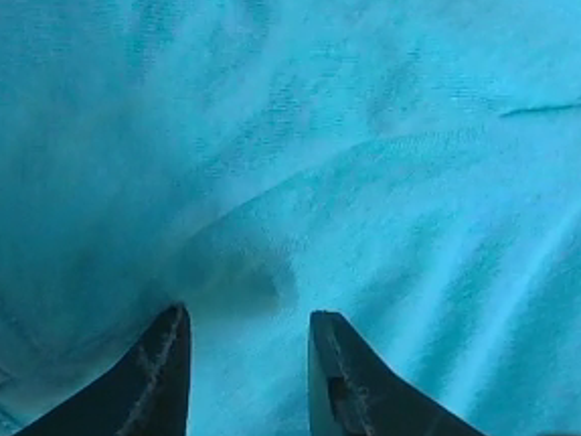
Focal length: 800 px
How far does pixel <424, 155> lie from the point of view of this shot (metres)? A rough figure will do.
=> 0.16
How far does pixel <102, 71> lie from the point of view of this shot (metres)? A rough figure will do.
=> 0.11
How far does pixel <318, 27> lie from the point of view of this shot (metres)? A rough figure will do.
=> 0.13
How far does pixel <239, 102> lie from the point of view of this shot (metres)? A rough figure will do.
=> 0.13
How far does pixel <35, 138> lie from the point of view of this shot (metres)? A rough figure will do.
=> 0.11
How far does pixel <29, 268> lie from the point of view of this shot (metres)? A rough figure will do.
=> 0.12
